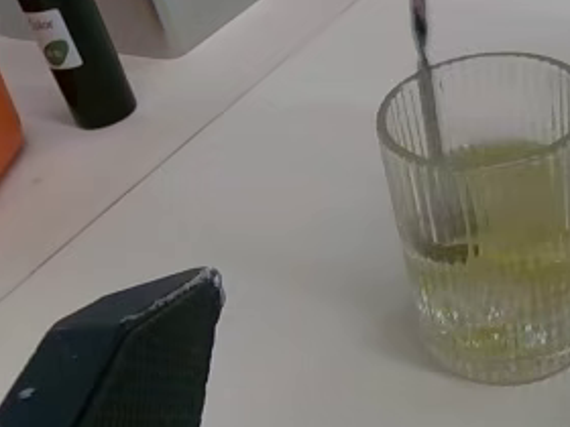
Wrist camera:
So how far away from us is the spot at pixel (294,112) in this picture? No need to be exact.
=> Approximately 45 cm.
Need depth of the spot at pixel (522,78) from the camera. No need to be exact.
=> 27 cm, roughly.
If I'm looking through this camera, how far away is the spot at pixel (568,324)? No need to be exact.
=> Approximately 26 cm.
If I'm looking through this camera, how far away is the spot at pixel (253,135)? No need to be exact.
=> Roughly 44 cm.
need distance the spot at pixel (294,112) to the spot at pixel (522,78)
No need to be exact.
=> Around 20 cm.
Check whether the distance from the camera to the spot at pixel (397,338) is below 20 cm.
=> No.
